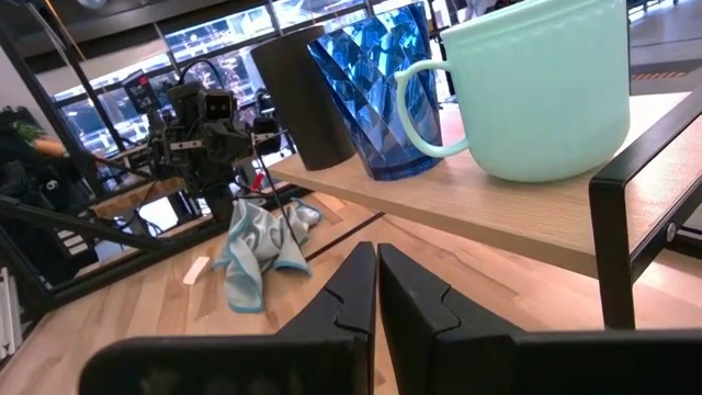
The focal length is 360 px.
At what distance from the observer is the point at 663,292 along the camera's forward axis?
0.968ft

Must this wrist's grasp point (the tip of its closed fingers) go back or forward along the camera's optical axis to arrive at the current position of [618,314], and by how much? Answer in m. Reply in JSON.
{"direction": "forward", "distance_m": 0.031}

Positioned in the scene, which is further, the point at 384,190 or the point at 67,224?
the point at 67,224

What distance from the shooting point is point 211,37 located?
4.097 m

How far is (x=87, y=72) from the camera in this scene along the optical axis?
11.789 feet

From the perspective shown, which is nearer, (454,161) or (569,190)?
(569,190)

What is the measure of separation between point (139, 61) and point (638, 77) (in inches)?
197.26

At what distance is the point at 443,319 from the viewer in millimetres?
63

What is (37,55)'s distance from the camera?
3346 millimetres

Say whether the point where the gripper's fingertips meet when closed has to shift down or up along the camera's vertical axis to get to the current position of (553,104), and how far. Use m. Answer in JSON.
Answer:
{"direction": "up", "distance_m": 0.063}

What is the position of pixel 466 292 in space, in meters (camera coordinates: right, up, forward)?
(0.118, -0.097, 0.365)

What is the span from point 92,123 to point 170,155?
12.534 ft

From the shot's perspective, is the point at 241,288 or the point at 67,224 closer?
the point at 241,288

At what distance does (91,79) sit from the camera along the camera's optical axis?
3619 mm

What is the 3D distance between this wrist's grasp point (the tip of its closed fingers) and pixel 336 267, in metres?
0.387

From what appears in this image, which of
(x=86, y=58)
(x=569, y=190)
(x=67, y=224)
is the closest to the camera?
(x=569, y=190)

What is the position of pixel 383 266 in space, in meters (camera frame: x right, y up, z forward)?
(0.008, -0.017, 0.091)

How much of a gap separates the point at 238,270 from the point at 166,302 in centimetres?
15.6

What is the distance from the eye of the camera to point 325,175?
35.2 centimetres

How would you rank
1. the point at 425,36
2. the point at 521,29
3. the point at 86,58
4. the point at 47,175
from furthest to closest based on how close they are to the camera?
the point at 86,58 > the point at 47,175 > the point at 425,36 > the point at 521,29

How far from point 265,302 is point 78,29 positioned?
435.5cm

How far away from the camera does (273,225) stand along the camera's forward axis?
0.559 meters

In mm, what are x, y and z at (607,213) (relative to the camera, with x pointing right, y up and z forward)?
(92, -6, 128)

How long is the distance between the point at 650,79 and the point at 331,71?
422.2 centimetres

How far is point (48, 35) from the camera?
3330mm

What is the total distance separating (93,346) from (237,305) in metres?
0.224

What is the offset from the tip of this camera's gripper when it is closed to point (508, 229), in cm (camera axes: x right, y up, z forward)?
(6.4, 0.3, 5.9)
